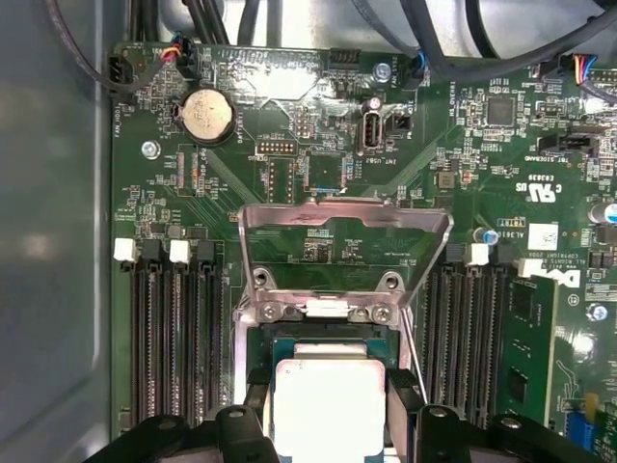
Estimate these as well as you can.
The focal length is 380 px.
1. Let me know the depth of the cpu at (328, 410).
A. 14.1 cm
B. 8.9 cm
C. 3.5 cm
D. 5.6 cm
A
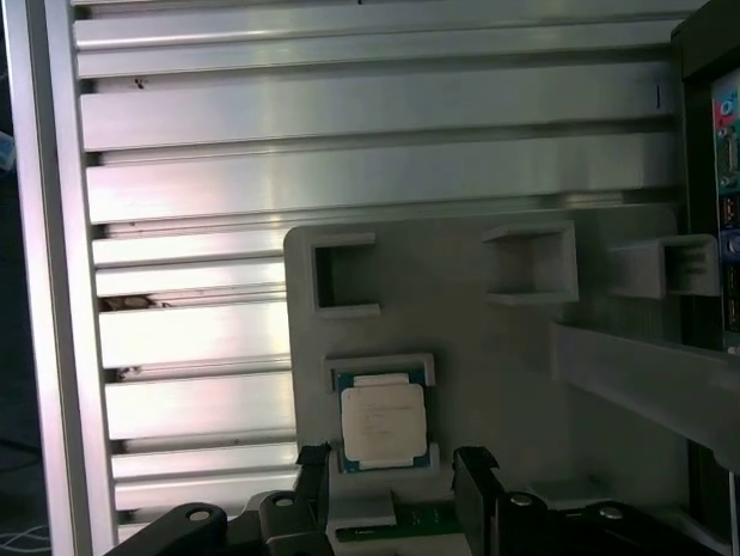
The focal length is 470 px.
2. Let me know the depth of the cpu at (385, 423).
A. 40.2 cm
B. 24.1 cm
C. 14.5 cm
B
